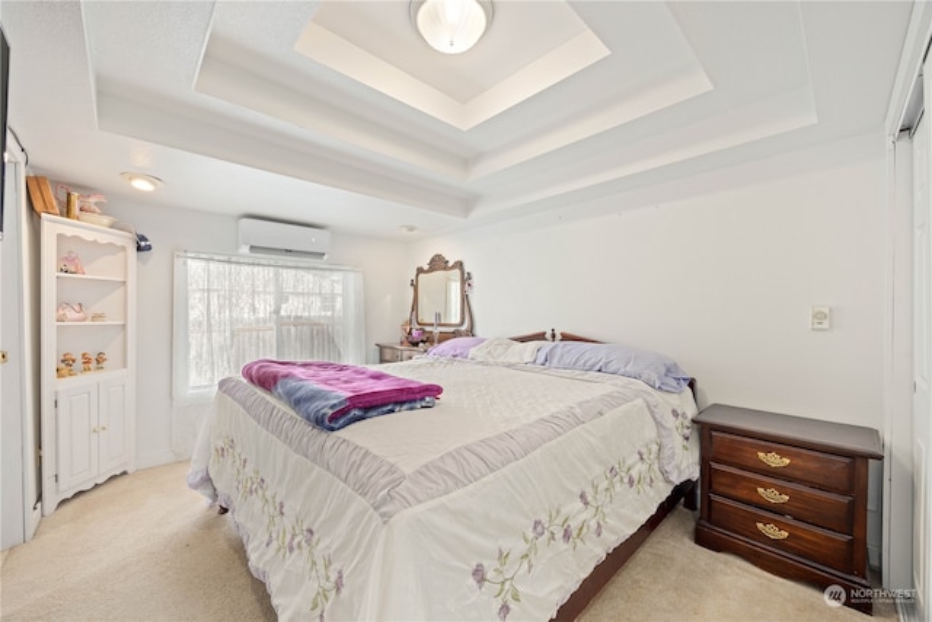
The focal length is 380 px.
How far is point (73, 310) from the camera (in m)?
2.633
